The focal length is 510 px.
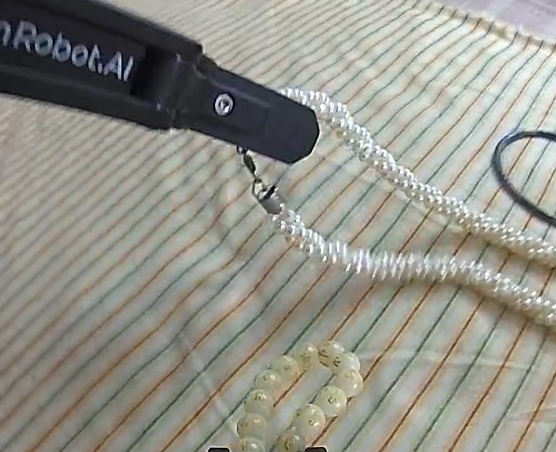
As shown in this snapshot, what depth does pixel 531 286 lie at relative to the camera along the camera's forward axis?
0.586 feet

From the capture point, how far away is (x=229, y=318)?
0.183 meters

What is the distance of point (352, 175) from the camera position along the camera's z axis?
227mm

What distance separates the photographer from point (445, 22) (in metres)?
0.334

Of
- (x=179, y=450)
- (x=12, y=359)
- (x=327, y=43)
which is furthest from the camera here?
(x=327, y=43)

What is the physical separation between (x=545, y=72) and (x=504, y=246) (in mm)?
164

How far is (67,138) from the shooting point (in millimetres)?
272

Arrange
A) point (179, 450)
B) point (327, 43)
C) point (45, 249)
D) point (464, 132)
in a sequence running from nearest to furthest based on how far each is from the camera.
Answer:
1. point (179, 450)
2. point (45, 249)
3. point (464, 132)
4. point (327, 43)

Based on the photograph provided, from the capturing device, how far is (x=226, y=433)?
0.502 ft

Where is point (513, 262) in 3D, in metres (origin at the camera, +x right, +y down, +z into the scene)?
(0.092, 0.011, 0.187)

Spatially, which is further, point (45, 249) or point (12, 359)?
point (45, 249)

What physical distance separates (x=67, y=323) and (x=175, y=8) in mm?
278

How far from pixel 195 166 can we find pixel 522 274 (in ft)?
0.497

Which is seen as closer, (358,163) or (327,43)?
(358,163)

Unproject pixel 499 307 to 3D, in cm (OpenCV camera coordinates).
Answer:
(8.1, 2.7, 17.3)

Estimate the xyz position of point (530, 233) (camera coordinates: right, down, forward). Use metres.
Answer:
(0.105, -0.001, 0.197)

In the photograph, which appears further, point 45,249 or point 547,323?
point 45,249

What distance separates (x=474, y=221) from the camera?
198 millimetres

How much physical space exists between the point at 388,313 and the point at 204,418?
73 mm

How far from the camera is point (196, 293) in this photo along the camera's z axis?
0.193 metres

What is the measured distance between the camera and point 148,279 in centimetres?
20.0

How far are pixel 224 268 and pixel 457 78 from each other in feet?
0.595

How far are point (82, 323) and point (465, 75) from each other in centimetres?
24.5
